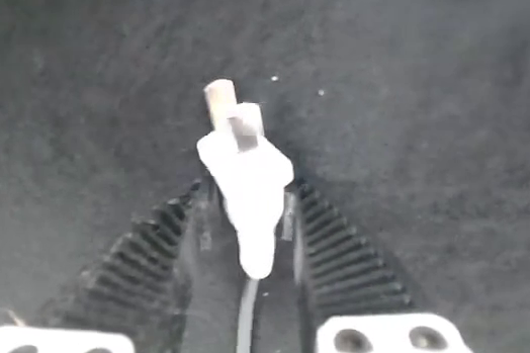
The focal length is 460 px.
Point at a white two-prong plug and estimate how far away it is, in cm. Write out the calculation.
Pixel: (242, 172)
Opposite edges: (218, 187), (289, 160)
Size in the image = sqrt((289 - 218)^2 + (187 - 160)^2) = 76 px
Actual size ≈ 1.8 cm
Distance from the camera = focal length * actual size / size in the image = 460 * 1.8 / 76 = 10.9 cm
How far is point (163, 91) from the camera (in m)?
0.106
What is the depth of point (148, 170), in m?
0.117
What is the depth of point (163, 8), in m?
0.098
